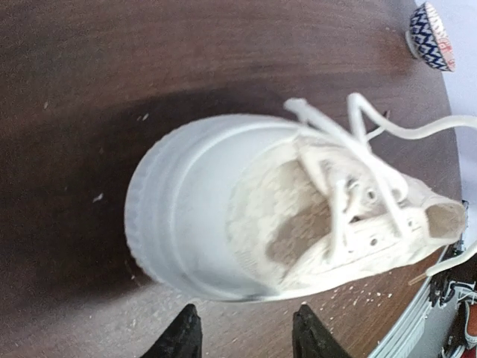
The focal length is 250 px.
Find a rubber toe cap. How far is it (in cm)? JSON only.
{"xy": [186, 215], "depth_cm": 8.3}
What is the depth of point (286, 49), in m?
0.167
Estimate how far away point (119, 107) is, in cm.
11.4
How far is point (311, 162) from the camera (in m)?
0.112
